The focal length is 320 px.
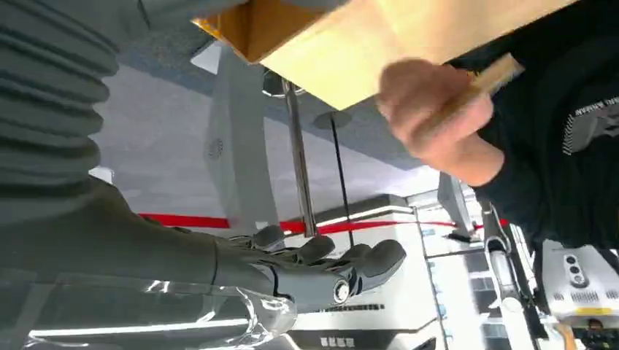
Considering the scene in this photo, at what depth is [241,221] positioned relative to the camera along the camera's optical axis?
3.788ft

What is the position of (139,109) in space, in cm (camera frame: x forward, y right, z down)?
(188.4, -102.2, -41.0)

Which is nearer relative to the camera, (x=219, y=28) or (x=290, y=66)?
(x=219, y=28)

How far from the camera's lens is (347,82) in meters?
0.54

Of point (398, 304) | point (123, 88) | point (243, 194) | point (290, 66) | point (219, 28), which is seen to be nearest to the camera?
point (219, 28)

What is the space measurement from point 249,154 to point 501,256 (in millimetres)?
1311

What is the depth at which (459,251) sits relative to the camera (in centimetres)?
481.3

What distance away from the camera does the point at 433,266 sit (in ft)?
16.32

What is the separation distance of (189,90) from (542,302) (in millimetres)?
2032

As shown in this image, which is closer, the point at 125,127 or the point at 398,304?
the point at 125,127

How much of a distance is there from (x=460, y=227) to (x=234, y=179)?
2.64 meters

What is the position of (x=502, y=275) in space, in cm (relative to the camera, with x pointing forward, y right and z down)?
(152.4, 93.7, 47.8)

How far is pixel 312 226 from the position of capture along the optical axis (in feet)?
4.97

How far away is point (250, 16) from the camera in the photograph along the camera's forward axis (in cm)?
25.8

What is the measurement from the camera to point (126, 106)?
1832mm

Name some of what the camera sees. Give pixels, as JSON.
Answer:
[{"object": "card", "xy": [478, 87]}]

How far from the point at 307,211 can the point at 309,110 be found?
3.030 feet

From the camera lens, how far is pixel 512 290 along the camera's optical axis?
1.49 m
